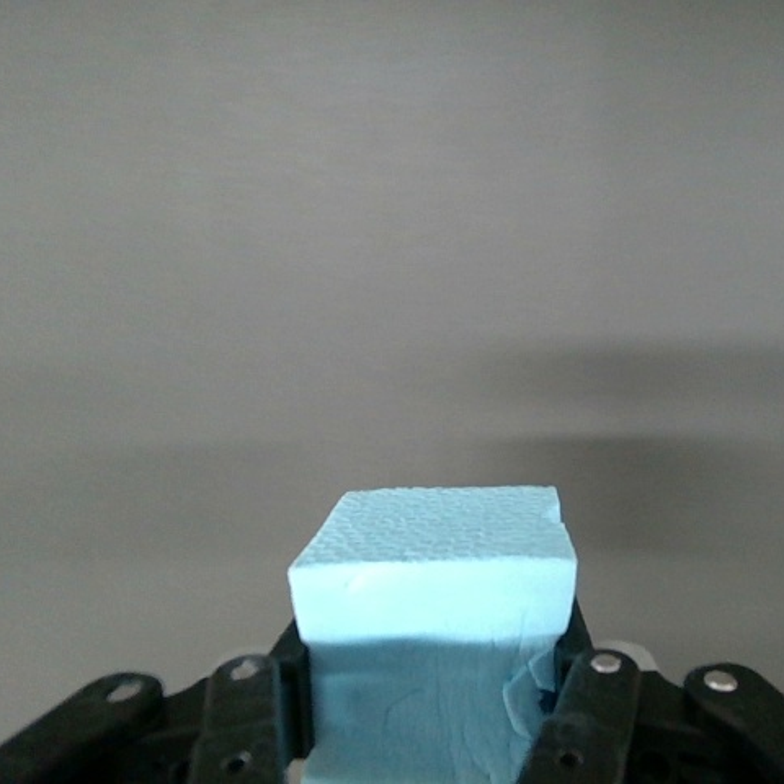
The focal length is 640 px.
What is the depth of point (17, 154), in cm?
32.7
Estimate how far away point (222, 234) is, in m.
0.335
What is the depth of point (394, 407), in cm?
35.6
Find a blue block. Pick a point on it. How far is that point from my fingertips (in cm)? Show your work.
Where the fingertips would meet: pixel (445, 638), depth ≈ 16.4 cm
Blue block: pixel (435, 595), depth ≈ 12.8 cm
Ahead = object depth - fingertip depth = 12.8 - 16.4 = -3.6 cm
Right of the fingertips ≈ 0.0 cm
Down from the fingertips ≈ -2.2 cm
Total distance = sqrt(ahead^2 + right^2 + down^2) = sqrt((-3.6)^2 + 0.0^2 + (-2.2)^2) = 4.2 cm
